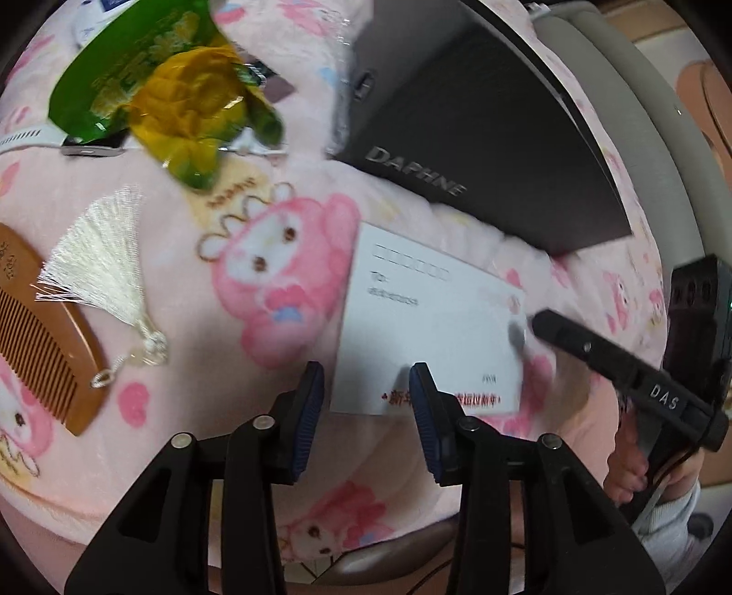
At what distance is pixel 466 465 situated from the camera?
0.066m

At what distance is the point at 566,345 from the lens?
0.139 m

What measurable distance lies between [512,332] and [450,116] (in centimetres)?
16.0

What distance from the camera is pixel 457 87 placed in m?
0.096

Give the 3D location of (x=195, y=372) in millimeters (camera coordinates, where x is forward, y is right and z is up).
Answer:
(104, -73, -31)

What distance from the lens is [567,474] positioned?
5.2 centimetres

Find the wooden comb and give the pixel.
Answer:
(41, 326)

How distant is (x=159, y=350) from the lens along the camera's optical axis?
97mm

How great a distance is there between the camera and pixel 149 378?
9.2 centimetres

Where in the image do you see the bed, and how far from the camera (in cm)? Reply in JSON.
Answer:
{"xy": [251, 349], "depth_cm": 11.7}

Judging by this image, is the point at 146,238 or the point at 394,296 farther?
the point at 394,296

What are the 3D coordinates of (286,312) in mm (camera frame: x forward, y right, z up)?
(127, -36, -6)

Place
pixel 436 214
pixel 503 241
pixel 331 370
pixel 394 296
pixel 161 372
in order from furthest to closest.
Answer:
pixel 503 241, pixel 436 214, pixel 394 296, pixel 331 370, pixel 161 372

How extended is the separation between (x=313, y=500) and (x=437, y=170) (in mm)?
206

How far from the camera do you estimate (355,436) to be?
134mm

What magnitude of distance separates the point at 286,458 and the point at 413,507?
12.5 centimetres

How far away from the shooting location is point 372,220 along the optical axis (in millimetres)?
158

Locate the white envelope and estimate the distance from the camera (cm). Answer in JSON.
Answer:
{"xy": [426, 316], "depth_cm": 16.3}

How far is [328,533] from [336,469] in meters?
0.044

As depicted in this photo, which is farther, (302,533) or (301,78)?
(301,78)
